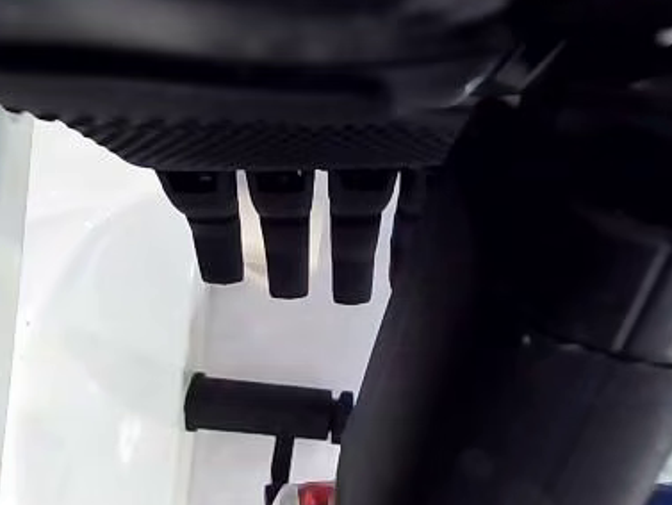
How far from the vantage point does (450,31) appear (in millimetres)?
47

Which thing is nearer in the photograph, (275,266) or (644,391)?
(644,391)

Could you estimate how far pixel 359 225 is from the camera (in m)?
0.14

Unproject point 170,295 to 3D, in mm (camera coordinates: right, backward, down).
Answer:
(-159, -536, 43)

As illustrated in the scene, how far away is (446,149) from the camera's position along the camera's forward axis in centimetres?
7.1

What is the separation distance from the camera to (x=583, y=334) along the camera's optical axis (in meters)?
0.04

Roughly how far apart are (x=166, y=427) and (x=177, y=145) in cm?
50.9

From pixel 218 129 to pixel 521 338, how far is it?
0.144 ft

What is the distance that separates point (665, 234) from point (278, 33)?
0.112 feet

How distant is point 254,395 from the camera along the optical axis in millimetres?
560

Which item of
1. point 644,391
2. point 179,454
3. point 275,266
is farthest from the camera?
point 179,454

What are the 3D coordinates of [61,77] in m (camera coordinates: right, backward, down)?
(-0.025, -0.055, -0.015)

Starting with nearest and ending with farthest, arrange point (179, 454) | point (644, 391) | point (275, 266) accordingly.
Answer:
point (644, 391)
point (275, 266)
point (179, 454)

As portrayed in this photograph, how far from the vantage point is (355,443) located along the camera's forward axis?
0.201 feet

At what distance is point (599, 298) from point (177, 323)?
530 millimetres

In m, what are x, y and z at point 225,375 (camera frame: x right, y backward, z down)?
(-0.128, -0.627, 0.144)

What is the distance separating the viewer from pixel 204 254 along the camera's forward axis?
156 mm

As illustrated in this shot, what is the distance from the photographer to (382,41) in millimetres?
48

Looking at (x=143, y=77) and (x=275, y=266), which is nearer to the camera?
(x=143, y=77)

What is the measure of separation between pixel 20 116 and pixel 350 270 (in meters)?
0.15

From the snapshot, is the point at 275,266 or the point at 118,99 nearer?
the point at 118,99

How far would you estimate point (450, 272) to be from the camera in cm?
4.8
